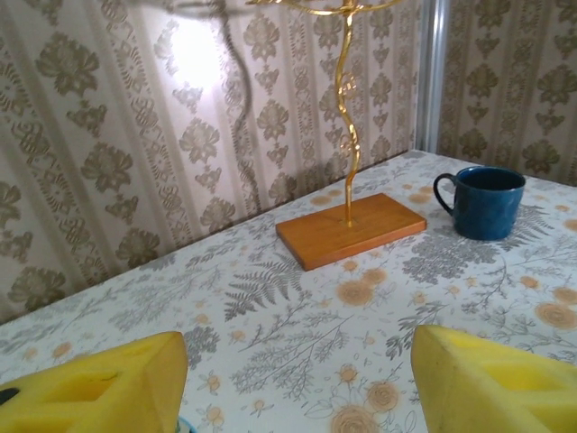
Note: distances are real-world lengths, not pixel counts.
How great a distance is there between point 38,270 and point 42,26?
1.022 ft

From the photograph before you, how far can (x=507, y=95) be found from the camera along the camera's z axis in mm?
705

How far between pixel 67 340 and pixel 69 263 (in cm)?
12.3

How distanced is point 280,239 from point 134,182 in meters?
0.24

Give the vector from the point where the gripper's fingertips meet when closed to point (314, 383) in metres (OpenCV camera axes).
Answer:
(0.020, 0.128, 0.247)

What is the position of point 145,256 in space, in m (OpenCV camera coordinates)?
(-0.237, 0.064, 0.568)

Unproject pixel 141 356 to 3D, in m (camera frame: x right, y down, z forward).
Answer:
(-0.033, 0.031, 0.077)

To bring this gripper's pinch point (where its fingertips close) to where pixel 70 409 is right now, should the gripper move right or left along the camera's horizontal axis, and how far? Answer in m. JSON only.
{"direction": "left", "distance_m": 0.040}

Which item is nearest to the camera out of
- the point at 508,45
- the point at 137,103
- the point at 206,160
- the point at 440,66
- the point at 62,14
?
the point at 62,14

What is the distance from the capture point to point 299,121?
66.1cm

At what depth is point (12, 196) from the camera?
0.44 meters

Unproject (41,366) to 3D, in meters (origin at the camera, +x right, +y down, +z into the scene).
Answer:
(-0.284, 0.170, 0.395)

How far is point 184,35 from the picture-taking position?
19.43 inches

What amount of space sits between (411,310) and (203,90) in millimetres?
428

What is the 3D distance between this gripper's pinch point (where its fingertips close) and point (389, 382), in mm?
285

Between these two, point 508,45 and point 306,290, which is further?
point 508,45

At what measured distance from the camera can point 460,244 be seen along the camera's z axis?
0.51 metres

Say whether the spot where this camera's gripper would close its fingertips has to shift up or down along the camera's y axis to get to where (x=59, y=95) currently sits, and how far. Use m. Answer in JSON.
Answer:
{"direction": "up", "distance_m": 0.186}

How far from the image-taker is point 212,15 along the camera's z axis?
506mm

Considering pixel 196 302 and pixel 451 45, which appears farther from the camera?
pixel 451 45

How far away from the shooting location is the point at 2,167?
0.42 meters

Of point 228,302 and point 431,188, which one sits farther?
point 431,188

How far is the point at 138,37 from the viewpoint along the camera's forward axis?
0.46 meters

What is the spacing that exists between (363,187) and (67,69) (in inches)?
20.66

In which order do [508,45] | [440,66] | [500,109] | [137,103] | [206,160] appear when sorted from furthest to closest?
[440,66]
[500,109]
[508,45]
[206,160]
[137,103]

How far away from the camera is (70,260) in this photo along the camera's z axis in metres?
0.50

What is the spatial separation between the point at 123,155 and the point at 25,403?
0.49 metres
